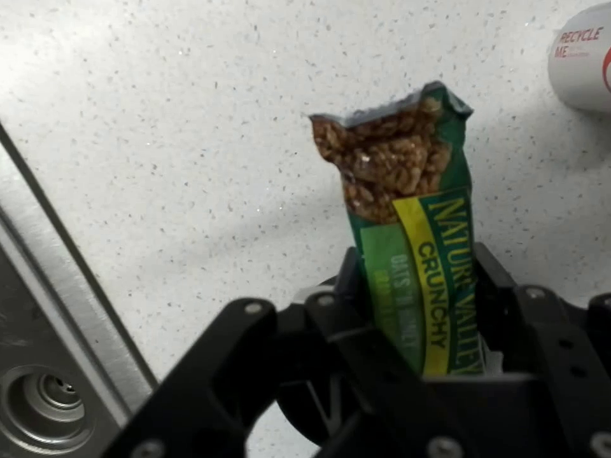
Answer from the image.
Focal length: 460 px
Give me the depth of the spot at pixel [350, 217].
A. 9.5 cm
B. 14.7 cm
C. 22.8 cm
B.
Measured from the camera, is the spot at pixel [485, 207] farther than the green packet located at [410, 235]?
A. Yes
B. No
A.
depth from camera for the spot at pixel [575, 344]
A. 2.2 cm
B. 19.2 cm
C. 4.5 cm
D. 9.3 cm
D.
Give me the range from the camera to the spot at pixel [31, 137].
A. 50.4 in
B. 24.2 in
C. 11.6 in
C.
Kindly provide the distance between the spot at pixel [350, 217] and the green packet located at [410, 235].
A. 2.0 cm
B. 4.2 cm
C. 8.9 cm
A.
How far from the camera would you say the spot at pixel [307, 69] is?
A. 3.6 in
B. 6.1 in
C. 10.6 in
C.
